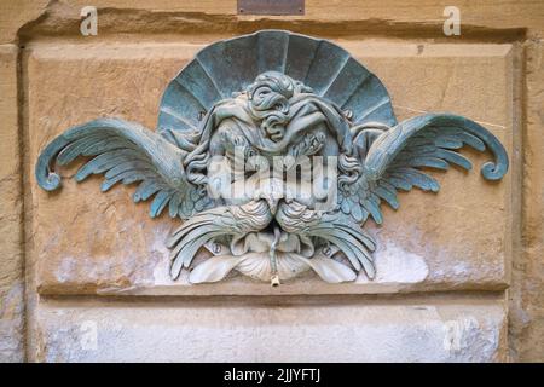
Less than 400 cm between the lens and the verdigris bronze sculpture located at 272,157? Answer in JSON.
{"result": true}
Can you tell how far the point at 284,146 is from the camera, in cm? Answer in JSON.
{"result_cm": 173.6}
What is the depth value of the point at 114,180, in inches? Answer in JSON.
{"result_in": 71.7}
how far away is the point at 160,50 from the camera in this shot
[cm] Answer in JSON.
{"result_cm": 185.3}
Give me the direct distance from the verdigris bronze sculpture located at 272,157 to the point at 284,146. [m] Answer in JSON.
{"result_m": 0.038}
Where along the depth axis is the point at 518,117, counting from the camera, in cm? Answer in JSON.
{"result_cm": 188.8}
